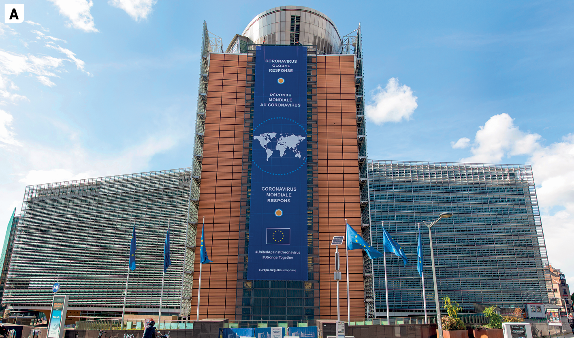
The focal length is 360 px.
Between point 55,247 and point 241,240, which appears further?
point 55,247

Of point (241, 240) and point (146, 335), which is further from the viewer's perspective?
point (241, 240)

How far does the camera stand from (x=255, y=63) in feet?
176

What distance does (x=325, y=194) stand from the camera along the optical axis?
4894 cm

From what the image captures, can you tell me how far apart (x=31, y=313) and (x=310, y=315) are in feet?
203

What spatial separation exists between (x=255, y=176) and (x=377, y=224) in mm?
29663

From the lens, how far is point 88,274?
7081cm

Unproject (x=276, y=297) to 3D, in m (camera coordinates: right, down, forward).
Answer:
(-1.22, 15.53, 44.00)

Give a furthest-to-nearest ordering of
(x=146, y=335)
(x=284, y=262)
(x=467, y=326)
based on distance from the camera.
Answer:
(x=284, y=262) → (x=467, y=326) → (x=146, y=335)

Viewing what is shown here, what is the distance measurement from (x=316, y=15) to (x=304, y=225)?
38.0m

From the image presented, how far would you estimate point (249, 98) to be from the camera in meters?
53.0

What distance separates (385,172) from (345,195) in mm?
25049

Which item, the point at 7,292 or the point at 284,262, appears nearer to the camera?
the point at 284,262

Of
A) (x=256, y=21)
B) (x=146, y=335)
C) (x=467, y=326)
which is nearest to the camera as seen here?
(x=146, y=335)

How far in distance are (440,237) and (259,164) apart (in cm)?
3898

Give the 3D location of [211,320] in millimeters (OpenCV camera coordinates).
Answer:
(-5904, 11808, 28359)

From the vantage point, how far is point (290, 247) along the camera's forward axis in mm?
45688

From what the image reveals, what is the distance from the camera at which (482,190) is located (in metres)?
69.8

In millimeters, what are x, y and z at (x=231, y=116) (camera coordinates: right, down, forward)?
(-8022, -7499, 52219)

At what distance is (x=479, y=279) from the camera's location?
64.6 metres

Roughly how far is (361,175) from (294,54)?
66.8 feet

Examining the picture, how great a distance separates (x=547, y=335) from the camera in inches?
1797

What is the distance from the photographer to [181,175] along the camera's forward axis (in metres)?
72.9
